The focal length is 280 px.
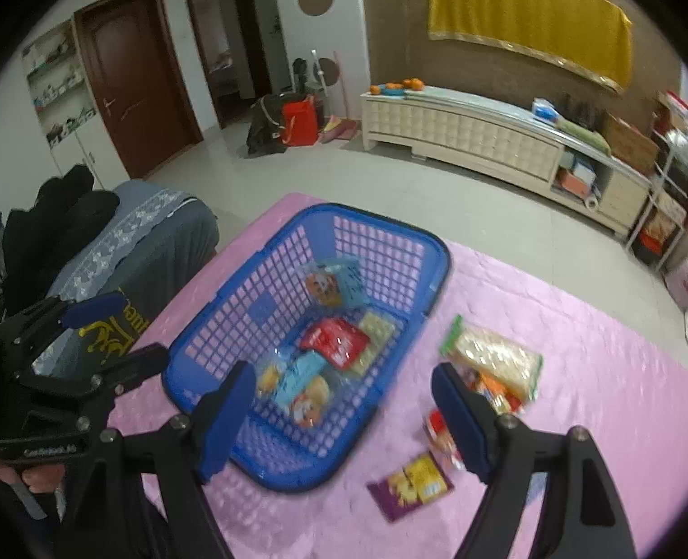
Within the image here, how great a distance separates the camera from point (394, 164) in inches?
58.25

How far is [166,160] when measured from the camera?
219.4 cm

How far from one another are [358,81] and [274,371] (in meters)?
1.97

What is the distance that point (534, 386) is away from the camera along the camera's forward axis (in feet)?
0.83

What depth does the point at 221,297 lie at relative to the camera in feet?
0.81

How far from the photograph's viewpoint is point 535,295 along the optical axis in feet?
1.16

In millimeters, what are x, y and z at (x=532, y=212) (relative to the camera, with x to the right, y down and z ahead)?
(946, -349, 1133)

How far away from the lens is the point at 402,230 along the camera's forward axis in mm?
281

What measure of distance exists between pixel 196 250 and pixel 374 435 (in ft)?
2.16

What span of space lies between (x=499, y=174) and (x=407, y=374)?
1395 mm

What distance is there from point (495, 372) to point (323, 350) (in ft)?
0.66

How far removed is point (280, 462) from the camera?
184 millimetres

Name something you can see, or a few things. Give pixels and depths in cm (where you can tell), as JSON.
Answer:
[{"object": "pink cloth", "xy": [590, 360]}, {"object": "clear bag", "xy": [500, 355]}, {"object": "purple-and-yellow packet", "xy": [410, 486], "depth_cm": 21.8}]

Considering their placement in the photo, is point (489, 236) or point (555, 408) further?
point (489, 236)

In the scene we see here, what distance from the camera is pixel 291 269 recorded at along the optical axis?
0.33 m

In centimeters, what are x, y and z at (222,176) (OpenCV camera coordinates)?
(-82.9, -71.5, 167.4)

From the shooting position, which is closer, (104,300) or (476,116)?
(104,300)
